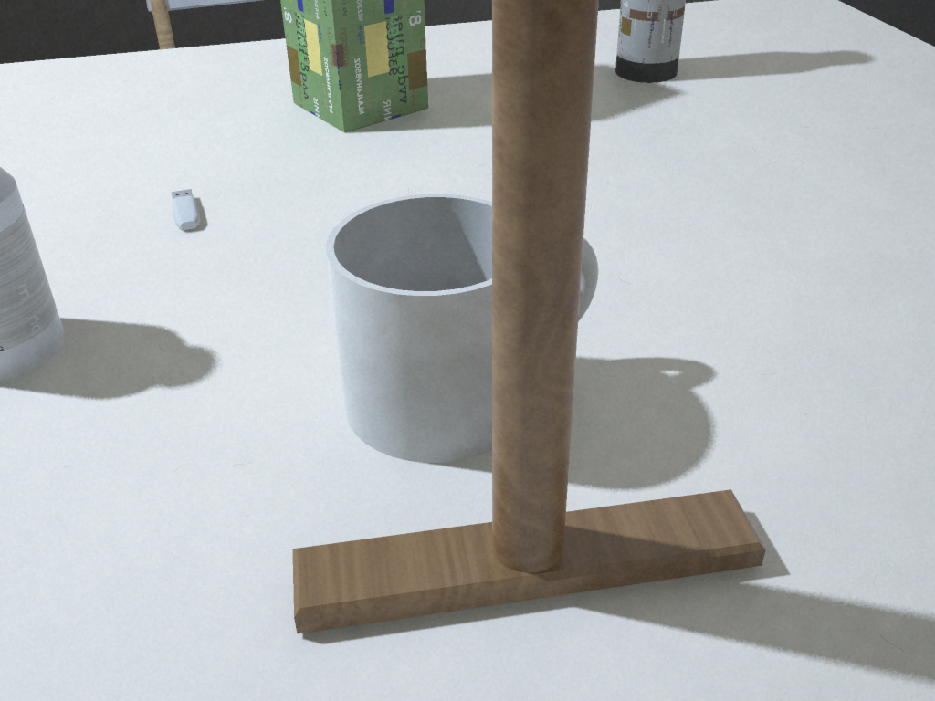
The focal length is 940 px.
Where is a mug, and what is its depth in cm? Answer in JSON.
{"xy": [420, 337], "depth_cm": 33.9}
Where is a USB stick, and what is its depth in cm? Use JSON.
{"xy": [184, 209], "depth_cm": 54.2}
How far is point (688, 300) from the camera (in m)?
0.47
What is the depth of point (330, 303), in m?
0.47
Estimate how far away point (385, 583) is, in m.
0.31
